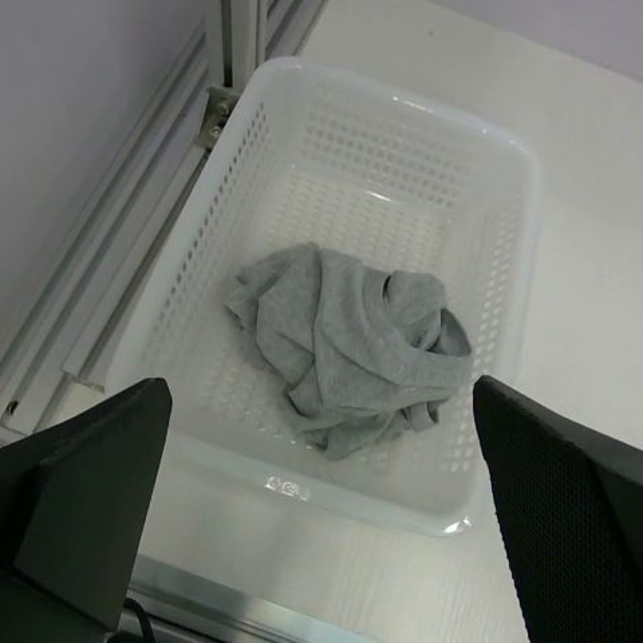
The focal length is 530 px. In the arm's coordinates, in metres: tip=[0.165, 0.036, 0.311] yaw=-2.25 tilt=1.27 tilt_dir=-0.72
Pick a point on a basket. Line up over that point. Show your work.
Basket: at (508, 174)
Going straight down, the gripper lands at: (271, 473)
Error right in the image ≈ 0.202 m
Error up in the image ≈ 0.263 m
Image right, in the arm's axes = (cos(yaw), sin(yaw)) = (cos(-2.25), sin(-2.25)) = (-0.628, -0.778)
Image up, in the arm's axes = (-sin(yaw), cos(yaw)) = (0.778, -0.628)
Move = error right × image right + error up × image up = 0.202 × (-0.628, -0.778) + 0.263 × (0.778, -0.628) = (0.078, -0.322) m
Goal = tip + move = (0.165, 0.036) + (0.078, -0.322) = (0.243, -0.286) m
Length of the move = √(0.078² + (-0.322)²) = 0.331 m
Already lined up (within 0.02 m)? 0.331 ≥ 0.02, so no
